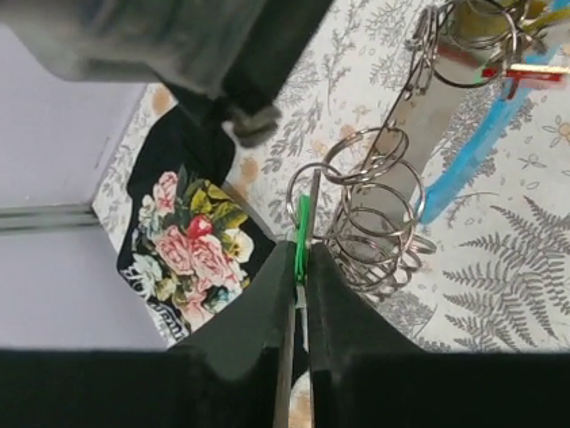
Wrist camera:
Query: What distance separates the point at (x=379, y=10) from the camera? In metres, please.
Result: ~0.483 m
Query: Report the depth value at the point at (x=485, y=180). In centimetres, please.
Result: ~42.3 cm
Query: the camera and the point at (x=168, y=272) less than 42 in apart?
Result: Yes
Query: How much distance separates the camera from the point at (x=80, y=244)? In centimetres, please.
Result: ~86.0 cm
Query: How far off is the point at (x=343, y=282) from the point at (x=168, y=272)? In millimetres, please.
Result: ~591 mm
